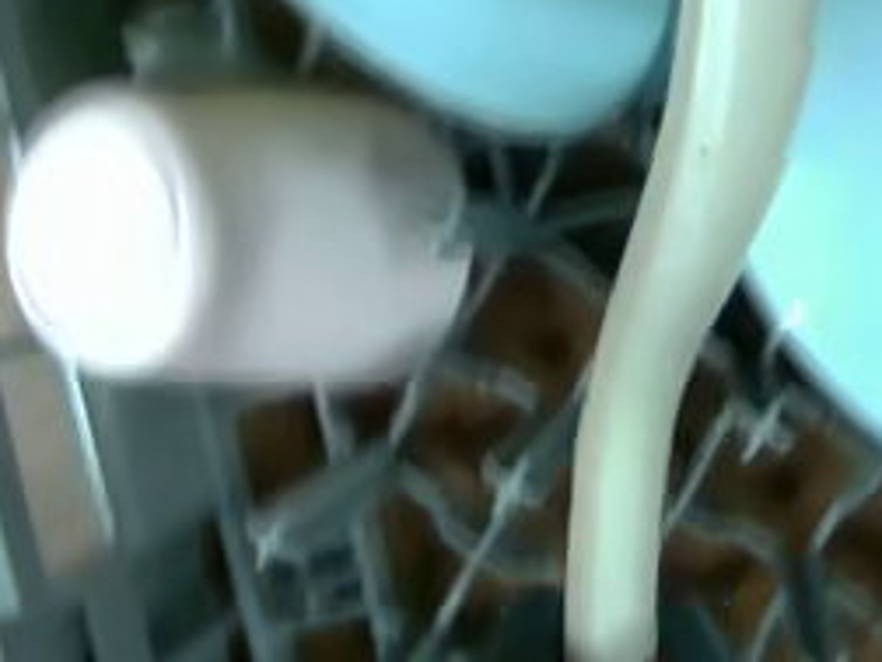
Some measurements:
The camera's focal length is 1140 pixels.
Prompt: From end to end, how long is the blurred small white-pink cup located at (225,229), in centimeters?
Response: My estimate is 10.1 cm.

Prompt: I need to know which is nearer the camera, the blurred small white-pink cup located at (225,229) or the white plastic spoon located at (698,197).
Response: The white plastic spoon is nearer.

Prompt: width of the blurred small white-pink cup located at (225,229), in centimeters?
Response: Looks like 6.5 cm.

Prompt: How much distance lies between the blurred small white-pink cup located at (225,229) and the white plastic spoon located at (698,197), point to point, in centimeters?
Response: 16.0 cm

